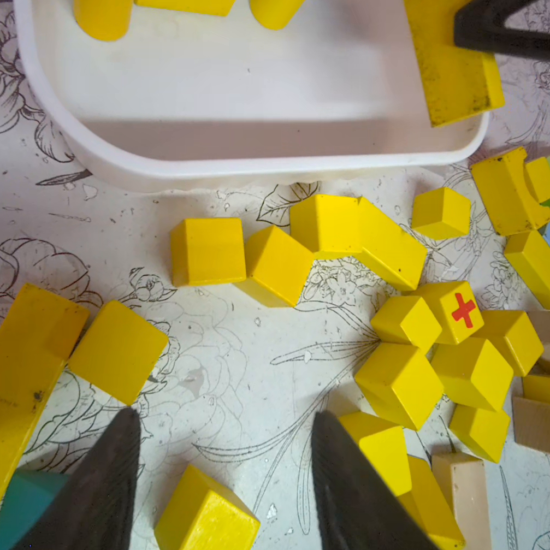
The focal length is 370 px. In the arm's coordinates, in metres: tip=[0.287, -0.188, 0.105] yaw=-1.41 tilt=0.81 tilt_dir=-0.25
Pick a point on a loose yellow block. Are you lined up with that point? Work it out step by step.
Loose yellow block: at (204, 518)
Spot straight below the gripper: (153, 382)
Offset right in the image ≈ 0.018 m
Offset up in the image ≈ -0.046 m
Image right, in the arm's axes = (cos(yaw), sin(yaw)) = (cos(-1.41), sin(-1.41)) = (0.160, -0.987)
Image up, in the arm's axes = (-sin(yaw), cos(yaw)) = (0.987, 0.160)
Move = offset right × image right + offset up × image up = 0.018 × (0.160, -0.987) + (-0.046) × (0.987, 0.160) = (-0.043, -0.025) m
Goal = tip + move = (0.287, -0.188) + (-0.043, -0.025) = (0.244, -0.213) m
Distance to move = √((-0.043)² + (-0.025)²) = 0.050 m
Lined up (within 0.02 m)? 0.050 ≥ 0.02, so no
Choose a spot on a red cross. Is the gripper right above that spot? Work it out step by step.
Red cross: at (460, 312)
Spot straight below the gripper: (153, 382)
Offset right in the image ≈ 0.180 m
Offset up in the image ≈ 0.032 m
Image right, in the arm's axes = (cos(yaw), sin(yaw)) = (cos(-1.41), sin(-1.41)) = (0.160, -0.987)
Image up, in the arm's axes = (-sin(yaw), cos(yaw)) = (0.987, 0.160)
Move = offset right × image right + offset up × image up = 0.180 × (0.160, -0.987) + 0.032 × (0.987, 0.160) = (0.060, -0.173) m
Goal = tip + move = (0.287, -0.188) + (0.060, -0.173) = (0.347, -0.361) m
Distance to move = √(0.060² + (-0.173)²) = 0.183 m
Lined up (within 0.02 m)? 0.183 ≥ 0.02, so no
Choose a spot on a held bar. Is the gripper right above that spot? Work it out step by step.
Held bar: at (449, 15)
Spot straight below the gripper: (153, 382)
Offset right in the image ≈ 0.115 m
Offset up in the image ≈ 0.160 m
Image right, in the arm's axes = (cos(yaw), sin(yaw)) = (cos(-1.41), sin(-1.41)) = (0.160, -0.987)
Image up, in the arm's axes = (-sin(yaw), cos(yaw)) = (0.987, 0.160)
Move = offset right × image right + offset up × image up = 0.115 × (0.160, -0.987) + 0.160 × (0.987, 0.160) = (0.176, -0.088) m
Goal = tip + move = (0.287, -0.188) + (0.176, -0.088) = (0.463, -0.276) m
Distance to move = √(0.176² + (-0.088)²) = 0.197 m
Lined up (within 0.02 m)? 0.197 ≥ 0.02, so no
